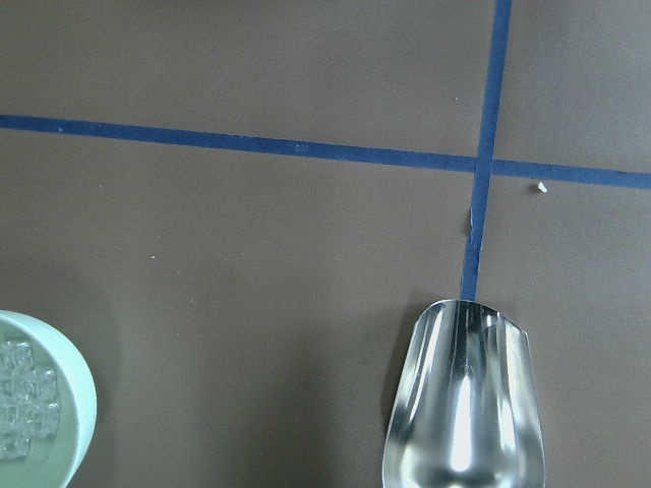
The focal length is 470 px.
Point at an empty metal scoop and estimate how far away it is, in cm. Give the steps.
Position in the image: (464, 408)
Opposite edges: (396, 393), (536, 393)
Size in the image = 536 − 396 = 140 px
True size ≈ 9.0 cm
Depth = focal length × true size / size in the image = 470 × 9.0 / 140 = 30.2 cm
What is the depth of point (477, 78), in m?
0.307
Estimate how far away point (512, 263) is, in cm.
31.1
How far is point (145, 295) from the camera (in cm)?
32.6
